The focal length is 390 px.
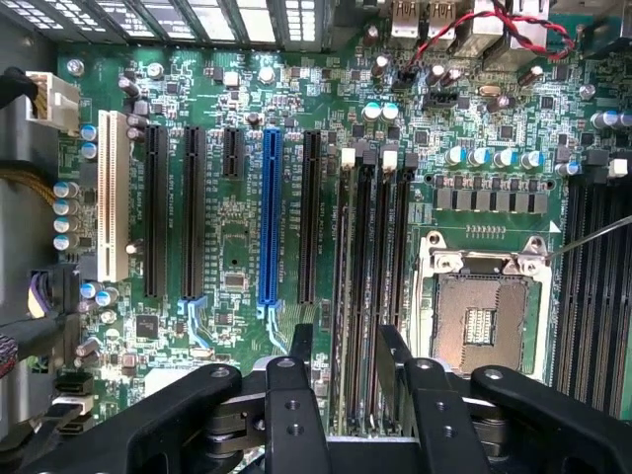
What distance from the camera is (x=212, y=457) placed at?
0.303 ft

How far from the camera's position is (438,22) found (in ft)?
0.615

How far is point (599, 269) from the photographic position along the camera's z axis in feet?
0.694

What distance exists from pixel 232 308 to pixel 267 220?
5.3 cm

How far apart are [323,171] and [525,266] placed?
0.119 metres

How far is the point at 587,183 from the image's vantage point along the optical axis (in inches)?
7.71

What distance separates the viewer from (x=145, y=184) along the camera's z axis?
0.654 ft

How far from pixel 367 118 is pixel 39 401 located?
0.759 feet

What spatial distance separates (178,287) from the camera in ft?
0.694

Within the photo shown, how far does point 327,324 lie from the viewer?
0.213 metres

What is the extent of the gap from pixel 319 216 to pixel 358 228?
2.2 centimetres

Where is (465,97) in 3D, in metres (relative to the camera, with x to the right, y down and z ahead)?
(0.080, -0.077, 0.206)

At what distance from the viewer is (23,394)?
202 mm

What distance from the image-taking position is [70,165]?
20.5 cm

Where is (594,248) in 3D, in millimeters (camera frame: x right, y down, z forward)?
(152, 4, 209)

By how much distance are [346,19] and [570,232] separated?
6.41 inches

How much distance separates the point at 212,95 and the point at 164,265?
94mm

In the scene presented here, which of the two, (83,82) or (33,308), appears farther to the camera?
(83,82)

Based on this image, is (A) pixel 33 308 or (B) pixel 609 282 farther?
(B) pixel 609 282

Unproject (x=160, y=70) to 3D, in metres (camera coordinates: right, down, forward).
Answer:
(-0.081, -0.090, 0.202)
